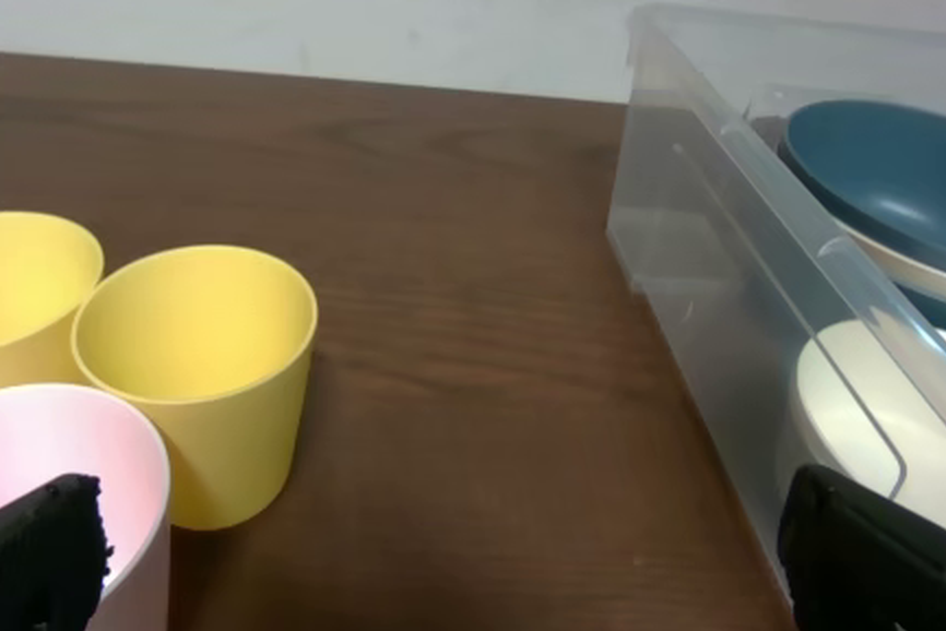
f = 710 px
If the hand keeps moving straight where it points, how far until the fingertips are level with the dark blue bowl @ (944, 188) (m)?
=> ~0.311 m
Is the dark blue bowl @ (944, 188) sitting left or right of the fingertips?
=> right
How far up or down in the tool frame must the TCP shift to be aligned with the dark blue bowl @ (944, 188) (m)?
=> down by 0.071 m
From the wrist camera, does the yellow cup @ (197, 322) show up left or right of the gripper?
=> left
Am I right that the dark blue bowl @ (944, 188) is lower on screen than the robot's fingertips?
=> no
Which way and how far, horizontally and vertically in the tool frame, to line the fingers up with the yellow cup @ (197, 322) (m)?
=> left by 0.089 m; down by 0.071 m
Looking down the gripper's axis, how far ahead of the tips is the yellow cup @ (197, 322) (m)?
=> ~0.164 m
